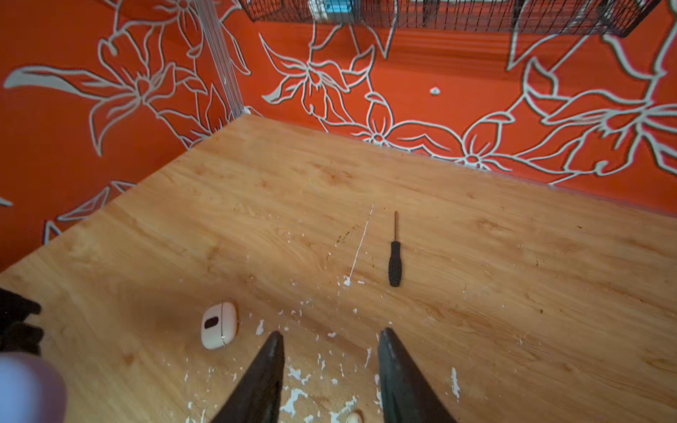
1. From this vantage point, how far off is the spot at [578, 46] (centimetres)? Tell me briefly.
Maybe 39.0 cm.
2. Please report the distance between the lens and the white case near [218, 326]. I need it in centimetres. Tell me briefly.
Depth: 32.6 cm.
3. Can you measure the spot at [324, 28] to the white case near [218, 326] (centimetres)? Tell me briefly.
The distance is about 59.6 cm.
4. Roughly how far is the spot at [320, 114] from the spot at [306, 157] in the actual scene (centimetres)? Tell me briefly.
I'd say 16.2 cm.
